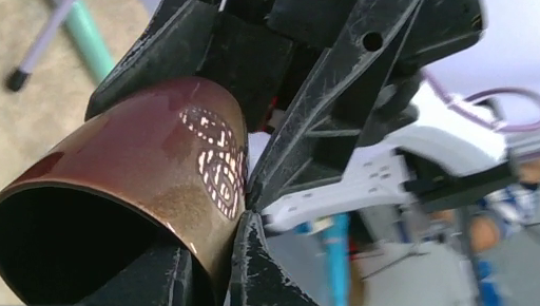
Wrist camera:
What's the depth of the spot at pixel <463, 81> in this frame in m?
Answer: 0.830
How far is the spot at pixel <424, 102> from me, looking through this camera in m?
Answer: 0.398
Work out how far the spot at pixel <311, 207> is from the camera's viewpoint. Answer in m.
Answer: 0.609
